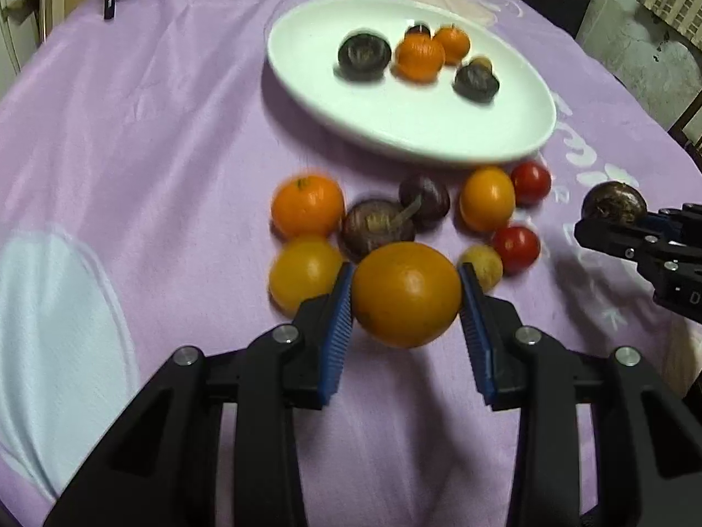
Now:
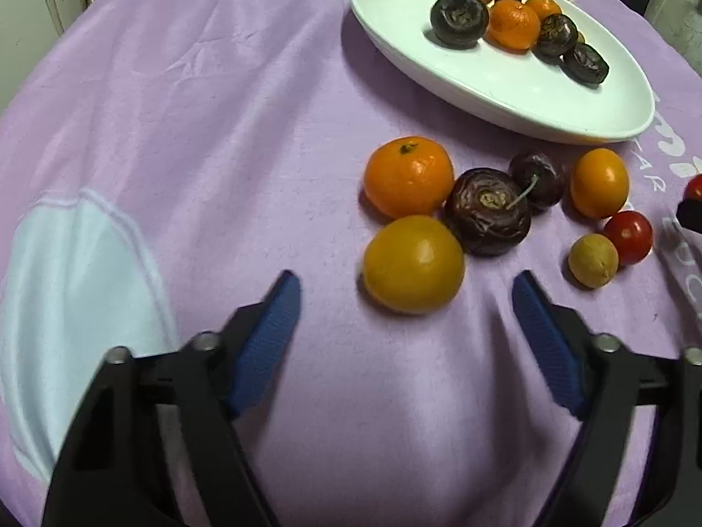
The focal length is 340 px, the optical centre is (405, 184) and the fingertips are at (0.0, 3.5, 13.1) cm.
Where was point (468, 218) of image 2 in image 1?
[356, 238]
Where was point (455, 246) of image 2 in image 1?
[340, 262]
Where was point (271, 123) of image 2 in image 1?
[197, 165]
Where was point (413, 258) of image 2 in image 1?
[304, 274]
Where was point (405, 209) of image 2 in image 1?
[303, 234]
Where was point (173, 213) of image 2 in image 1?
[122, 243]
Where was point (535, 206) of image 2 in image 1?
[421, 224]
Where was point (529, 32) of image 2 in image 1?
[432, 64]
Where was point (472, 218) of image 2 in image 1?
[359, 238]
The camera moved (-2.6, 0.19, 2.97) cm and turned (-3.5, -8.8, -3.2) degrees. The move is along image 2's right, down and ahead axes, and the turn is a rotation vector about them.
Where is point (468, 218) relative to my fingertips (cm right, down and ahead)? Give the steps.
Match in image 1: (356, 238)
Lens distortion: small
Without the rotation = (356, 238) rotated by (3.5, 8.8, 3.2) degrees = (406, 215)
Disparity in x = 406 - 468 = -62 px
Pixels from centre = 406 - 405 = 1 px
Depth = (focal length * move right - pixels from centre * move ahead) / disparity = (340 * (-2.6) - 1 * 2.97) / (-62) = (-884 - 2.97) / (-62) = -886.97 / (-62) = 14.3 cm
Right of the camera = (x - centre x) * depth / focal length = (468 - 405) * 14.3 / 340 = 2.6 cm
Down from the camera = (y - centre y) * depth / focal length = (218 - 184) * 14.3 / 340 = 1.4 cm
Offset = (right, down, depth) - fingertips = (2.6, 1.4, 14.3) - (0.0, 3.5, 13.1) = (2.6, -2.1, 1.2) cm
Is that point where the fingertips would close? no
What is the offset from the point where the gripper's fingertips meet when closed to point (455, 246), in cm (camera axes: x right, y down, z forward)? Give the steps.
Match in image 1: (340, 262)
Lens distortion: small
Without the rotation = (340, 262) rotated by (3.5, 8.8, 3.2) degrees = (390, 237)
Disparity in x = 390 - 455 = -65 px
Pixels from centre = 390 - 405 = -15 px
Depth = (focal length * move right - pixels from centre * move ahead) / disparity = (340 * (-2.6) - (-15) * 2.97) / (-65) = (-884 - (-44.55)) / (-65) = -839.45 / (-65) = 12.9 cm
Right of the camera = (x - centre x) * depth / focal length = (455 - 405) * 12.9 / 340 = 1.9 cm
Down from the camera = (y - centre y) * depth / focal length = (246 - 184) * 12.9 / 340 = 2.4 cm
Offset = (right, down, depth) - fingertips = (1.9, 2.4, 12.9) - (0.0, 3.5, 13.1) = (1.9, -1.1, -0.2) cm
Is that point where the fingertips would close? maybe
